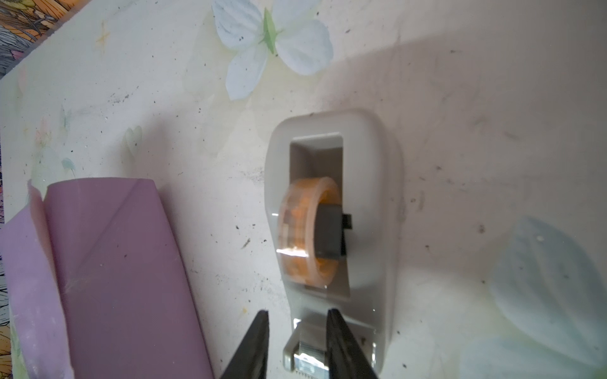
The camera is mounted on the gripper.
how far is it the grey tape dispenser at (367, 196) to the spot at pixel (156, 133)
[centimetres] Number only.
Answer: 22.8
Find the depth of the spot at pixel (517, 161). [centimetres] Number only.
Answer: 9.4
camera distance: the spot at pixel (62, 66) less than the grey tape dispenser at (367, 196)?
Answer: No.
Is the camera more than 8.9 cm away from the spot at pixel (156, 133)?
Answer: Yes.
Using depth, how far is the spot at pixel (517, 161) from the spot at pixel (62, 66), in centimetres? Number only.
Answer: 52.9
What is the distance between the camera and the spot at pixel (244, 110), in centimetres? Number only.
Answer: 16.4
